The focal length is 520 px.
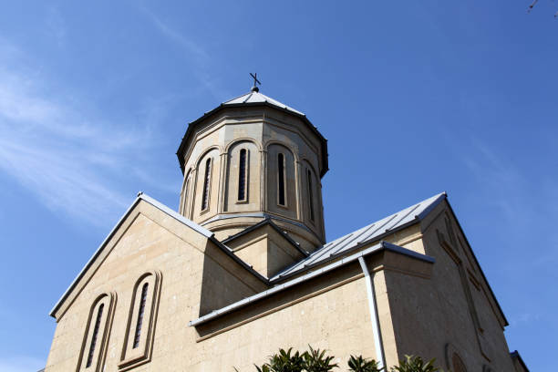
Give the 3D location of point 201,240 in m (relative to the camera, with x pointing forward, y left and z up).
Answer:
(10.22, 1.53, -1.06)

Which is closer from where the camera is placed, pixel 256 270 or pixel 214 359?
pixel 214 359

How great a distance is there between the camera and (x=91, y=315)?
36.1 feet

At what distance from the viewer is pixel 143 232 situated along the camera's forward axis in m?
11.6

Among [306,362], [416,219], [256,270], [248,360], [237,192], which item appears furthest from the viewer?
[237,192]

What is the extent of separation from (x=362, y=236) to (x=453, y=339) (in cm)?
410

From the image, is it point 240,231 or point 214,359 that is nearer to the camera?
point 214,359

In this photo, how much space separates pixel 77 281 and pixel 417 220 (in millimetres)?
7644

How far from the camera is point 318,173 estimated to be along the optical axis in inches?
702

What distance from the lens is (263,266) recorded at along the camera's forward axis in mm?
12406

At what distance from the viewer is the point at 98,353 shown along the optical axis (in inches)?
395

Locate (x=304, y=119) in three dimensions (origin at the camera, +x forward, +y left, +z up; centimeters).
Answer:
(1772, -88, 225)

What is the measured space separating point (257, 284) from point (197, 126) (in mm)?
8110

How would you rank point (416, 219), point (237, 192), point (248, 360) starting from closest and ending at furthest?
point (248, 360)
point (416, 219)
point (237, 192)

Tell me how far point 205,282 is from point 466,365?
4740 mm

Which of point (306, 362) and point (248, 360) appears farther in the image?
point (248, 360)

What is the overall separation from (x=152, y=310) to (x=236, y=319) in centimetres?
210

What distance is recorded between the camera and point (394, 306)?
7238mm

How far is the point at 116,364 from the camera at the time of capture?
376 inches

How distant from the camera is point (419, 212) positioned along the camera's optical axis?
1112 cm

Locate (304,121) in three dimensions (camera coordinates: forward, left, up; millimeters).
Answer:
(17734, -884, 2187)

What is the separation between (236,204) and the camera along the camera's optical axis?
597 inches

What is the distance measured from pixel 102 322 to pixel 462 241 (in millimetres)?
8300
